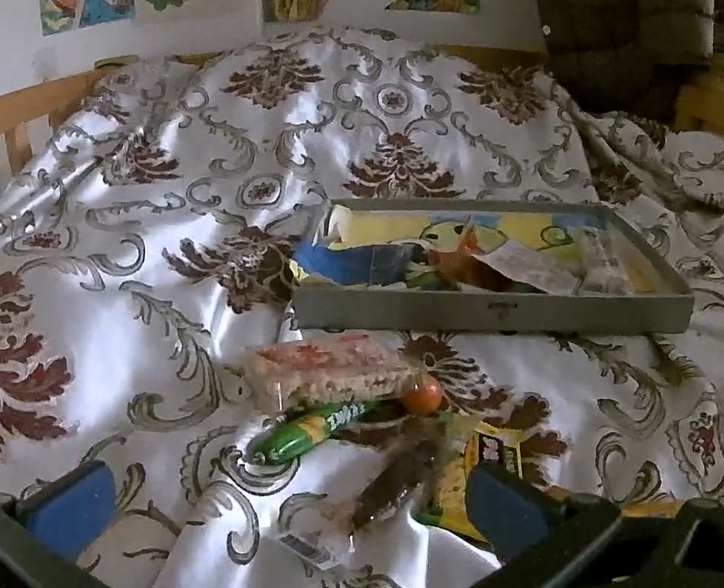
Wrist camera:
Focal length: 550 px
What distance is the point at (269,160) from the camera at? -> 72.3 centimeters.
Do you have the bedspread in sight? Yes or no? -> Yes.
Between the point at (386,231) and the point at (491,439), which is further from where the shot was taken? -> The point at (386,231).
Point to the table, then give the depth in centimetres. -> I don't see any table in this image.
